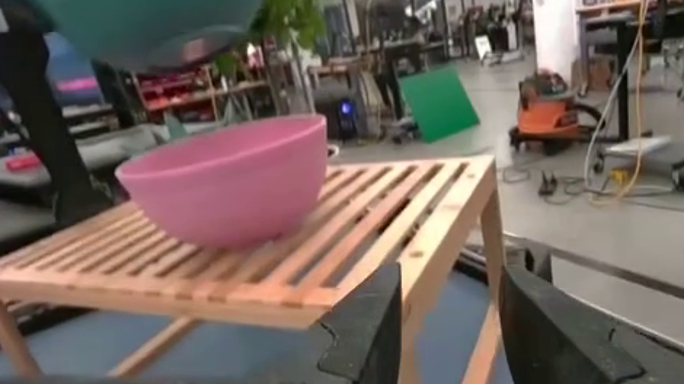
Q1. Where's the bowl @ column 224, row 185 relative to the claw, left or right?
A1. left

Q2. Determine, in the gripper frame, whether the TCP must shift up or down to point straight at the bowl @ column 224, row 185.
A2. down

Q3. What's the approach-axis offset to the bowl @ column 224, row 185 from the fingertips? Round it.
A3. 19 cm

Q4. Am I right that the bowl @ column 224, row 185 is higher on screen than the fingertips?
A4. yes

